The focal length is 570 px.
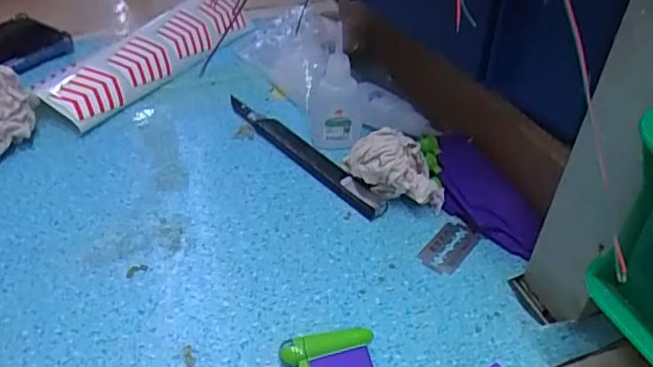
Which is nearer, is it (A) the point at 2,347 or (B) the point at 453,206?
(A) the point at 2,347

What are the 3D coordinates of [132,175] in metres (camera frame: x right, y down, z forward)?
(-0.126, -0.005, 0.369)

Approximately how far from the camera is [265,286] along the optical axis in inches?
11.96

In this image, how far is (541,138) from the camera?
0.315 m

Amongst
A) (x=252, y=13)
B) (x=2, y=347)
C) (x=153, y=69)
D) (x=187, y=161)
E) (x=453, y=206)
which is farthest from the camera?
(x=252, y=13)

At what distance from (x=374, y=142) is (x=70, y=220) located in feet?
0.612

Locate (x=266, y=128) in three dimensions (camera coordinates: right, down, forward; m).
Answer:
(-0.042, -0.038, 0.399)

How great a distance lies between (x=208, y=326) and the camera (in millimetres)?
284

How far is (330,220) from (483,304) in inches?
3.95

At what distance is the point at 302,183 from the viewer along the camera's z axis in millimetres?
366

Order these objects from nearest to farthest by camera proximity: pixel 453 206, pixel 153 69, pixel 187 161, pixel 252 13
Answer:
pixel 453 206
pixel 187 161
pixel 153 69
pixel 252 13

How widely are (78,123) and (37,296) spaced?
141mm

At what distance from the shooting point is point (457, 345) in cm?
28.0

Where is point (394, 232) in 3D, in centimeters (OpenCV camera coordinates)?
(4.0, 2.9, 33.6)

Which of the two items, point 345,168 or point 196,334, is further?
point 345,168

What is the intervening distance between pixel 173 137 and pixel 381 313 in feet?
0.655

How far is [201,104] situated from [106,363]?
0.733 ft

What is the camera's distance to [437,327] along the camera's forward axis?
0.288m

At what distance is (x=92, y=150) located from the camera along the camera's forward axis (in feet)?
1.267

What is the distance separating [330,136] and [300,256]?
102mm

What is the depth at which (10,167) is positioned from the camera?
0.372 m

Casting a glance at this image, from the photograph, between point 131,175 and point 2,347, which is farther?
point 131,175

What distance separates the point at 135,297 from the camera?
0.968 ft
